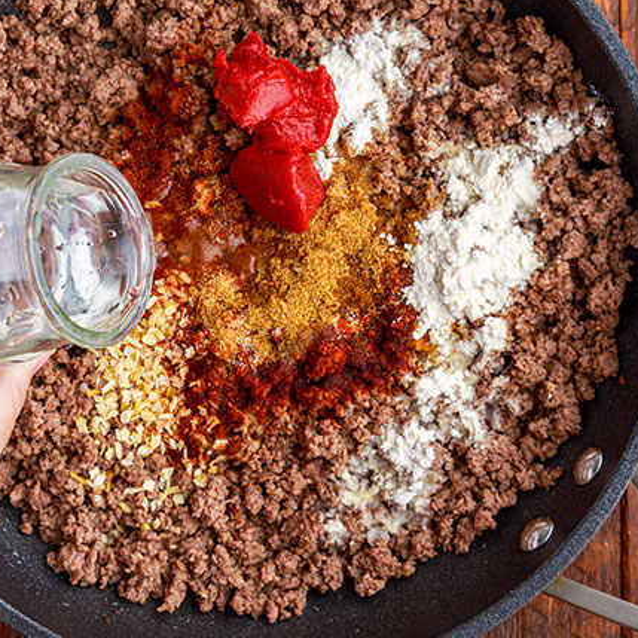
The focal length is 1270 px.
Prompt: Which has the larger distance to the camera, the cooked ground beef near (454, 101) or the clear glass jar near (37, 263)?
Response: The cooked ground beef

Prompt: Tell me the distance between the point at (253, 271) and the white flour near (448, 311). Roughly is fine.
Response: 8 cm

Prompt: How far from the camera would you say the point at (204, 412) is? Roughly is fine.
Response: 47 cm

